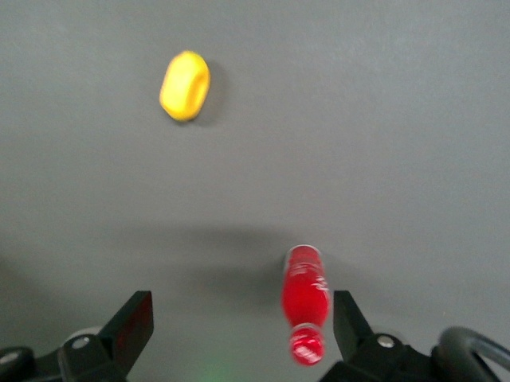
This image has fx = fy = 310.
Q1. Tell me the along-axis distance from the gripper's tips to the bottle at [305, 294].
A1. Approximately 13.0 cm.

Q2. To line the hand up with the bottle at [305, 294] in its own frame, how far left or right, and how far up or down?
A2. Right by 5.4 cm, then down by 6.2 cm.

